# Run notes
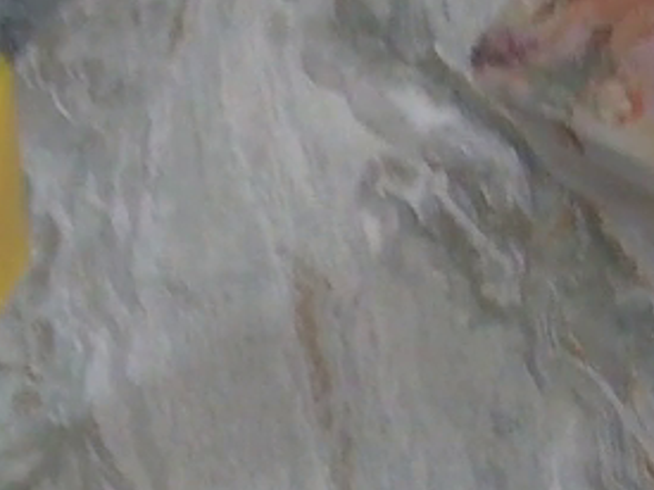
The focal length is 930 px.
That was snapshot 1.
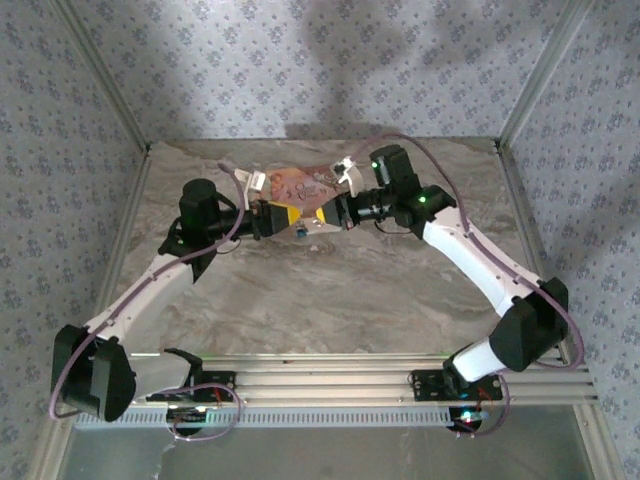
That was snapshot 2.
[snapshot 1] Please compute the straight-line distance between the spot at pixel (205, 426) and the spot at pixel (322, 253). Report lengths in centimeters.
9.8 centimeters
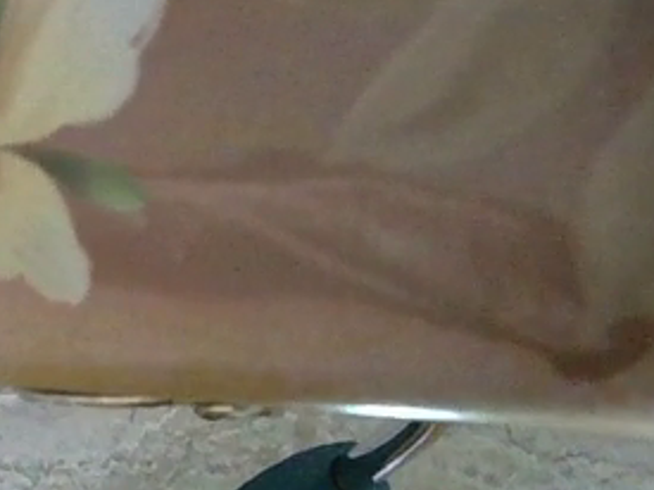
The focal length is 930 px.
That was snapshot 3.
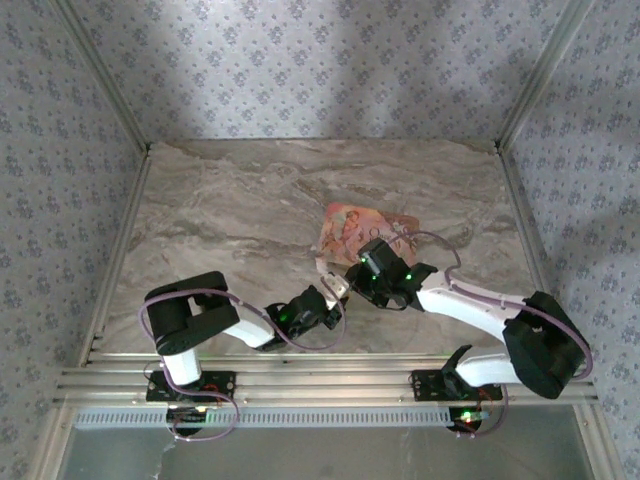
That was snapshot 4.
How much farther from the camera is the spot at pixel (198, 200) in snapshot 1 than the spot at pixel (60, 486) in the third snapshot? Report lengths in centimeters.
31.6 centimeters
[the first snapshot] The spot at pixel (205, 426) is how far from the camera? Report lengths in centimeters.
43.5 centimeters
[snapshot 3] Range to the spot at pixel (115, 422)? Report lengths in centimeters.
16.7 centimeters
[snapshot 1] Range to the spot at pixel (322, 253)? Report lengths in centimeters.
44.2 centimeters
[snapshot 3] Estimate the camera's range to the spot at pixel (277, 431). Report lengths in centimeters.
15.2 centimeters
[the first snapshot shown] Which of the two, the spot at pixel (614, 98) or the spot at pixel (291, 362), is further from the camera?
the spot at pixel (291, 362)
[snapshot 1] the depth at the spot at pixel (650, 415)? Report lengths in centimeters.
34.6 centimeters
